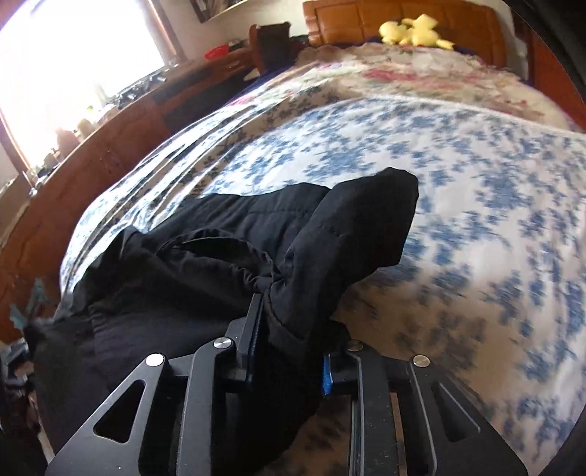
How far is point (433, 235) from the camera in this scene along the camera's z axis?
0.586ft

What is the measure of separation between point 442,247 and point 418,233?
0.028 metres

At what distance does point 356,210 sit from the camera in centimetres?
10.4

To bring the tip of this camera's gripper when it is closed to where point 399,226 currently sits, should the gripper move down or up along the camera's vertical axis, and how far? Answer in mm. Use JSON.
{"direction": "up", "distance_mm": 45}

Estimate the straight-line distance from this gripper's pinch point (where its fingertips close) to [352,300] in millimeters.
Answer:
63

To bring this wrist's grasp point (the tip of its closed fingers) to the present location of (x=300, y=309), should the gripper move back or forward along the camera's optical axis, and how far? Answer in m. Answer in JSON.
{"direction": "back", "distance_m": 0.035}

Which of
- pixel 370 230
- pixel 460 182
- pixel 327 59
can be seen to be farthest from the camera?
pixel 327 59

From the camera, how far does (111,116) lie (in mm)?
778

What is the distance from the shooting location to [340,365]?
0.070m

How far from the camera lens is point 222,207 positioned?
24.2cm

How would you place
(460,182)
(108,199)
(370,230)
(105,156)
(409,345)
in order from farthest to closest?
(105,156), (108,199), (460,182), (409,345), (370,230)

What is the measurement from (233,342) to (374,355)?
0.171ft

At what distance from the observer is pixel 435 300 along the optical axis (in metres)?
0.142

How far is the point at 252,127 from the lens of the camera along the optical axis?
435 millimetres

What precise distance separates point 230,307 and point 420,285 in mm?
149

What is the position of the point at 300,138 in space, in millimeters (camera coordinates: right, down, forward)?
(24, -182, 367)

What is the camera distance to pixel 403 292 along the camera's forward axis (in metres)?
0.157

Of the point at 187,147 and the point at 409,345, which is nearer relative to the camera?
the point at 409,345

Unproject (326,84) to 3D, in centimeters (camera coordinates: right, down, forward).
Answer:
(9.5, -38.0, 43.7)

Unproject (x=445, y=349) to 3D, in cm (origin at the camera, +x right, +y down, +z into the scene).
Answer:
(11.1, 7.5, 11.6)

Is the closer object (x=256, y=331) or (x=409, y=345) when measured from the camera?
(x=256, y=331)

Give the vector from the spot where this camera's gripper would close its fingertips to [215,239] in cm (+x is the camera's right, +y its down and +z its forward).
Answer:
(-6.4, -3.9, 6.3)

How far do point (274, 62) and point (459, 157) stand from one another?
1.228 metres

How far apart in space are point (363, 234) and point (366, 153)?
233 mm

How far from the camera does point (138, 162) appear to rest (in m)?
0.947

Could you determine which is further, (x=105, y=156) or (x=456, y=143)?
(x=105, y=156)

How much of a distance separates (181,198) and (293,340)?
336mm
